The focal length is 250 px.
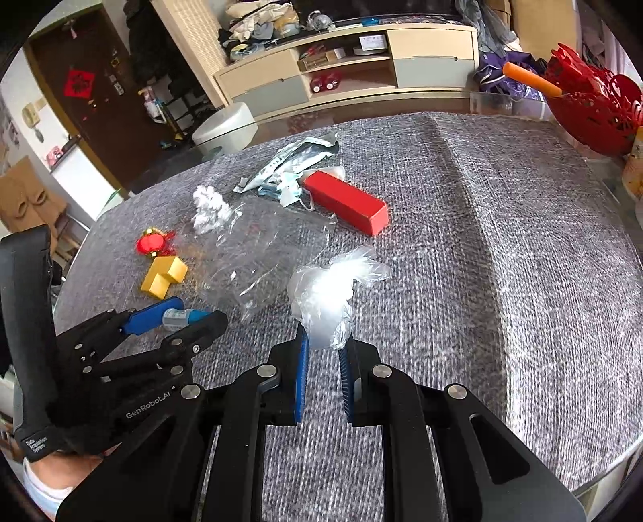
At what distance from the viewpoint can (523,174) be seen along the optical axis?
16.7 centimetres

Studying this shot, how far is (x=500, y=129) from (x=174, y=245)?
1.372 ft

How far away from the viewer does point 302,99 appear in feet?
3.961

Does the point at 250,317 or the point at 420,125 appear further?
the point at 420,125

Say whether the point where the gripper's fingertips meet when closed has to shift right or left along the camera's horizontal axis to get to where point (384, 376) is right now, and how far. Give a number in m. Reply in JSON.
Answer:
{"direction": "right", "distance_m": 0.019}

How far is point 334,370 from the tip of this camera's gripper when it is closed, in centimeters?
2.8

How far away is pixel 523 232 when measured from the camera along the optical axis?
14.1 centimetres

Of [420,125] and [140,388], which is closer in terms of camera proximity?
[140,388]

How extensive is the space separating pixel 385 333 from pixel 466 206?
4.61 inches

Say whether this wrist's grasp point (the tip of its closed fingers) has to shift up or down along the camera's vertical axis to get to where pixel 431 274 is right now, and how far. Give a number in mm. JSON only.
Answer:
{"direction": "up", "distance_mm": 30}

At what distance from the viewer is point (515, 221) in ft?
0.483

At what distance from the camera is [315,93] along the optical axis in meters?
1.224

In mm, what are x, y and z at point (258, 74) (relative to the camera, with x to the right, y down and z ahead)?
(-352, -1076, 1061)

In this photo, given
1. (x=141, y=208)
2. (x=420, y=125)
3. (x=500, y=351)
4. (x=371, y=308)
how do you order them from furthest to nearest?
1. (x=141, y=208)
2. (x=420, y=125)
3. (x=371, y=308)
4. (x=500, y=351)

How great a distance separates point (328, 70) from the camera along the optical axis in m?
1.162

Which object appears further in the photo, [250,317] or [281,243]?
[281,243]

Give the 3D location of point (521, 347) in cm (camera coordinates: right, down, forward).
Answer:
(11.6, 4.8, 10.2)

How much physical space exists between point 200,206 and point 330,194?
0.438 ft

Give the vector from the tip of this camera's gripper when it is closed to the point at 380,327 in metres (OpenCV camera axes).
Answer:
(0.035, 0.002, 0.013)

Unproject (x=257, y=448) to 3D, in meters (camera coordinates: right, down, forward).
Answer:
(-0.016, 0.046, 0.047)

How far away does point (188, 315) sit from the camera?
0.547ft

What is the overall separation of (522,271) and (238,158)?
14.04 inches

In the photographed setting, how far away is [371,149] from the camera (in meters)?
0.240

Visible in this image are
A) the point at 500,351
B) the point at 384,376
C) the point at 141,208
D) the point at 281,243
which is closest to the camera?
the point at 384,376

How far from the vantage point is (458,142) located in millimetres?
210

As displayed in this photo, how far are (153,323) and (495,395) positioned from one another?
24.1 centimetres

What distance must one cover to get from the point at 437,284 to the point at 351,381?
9.8 cm
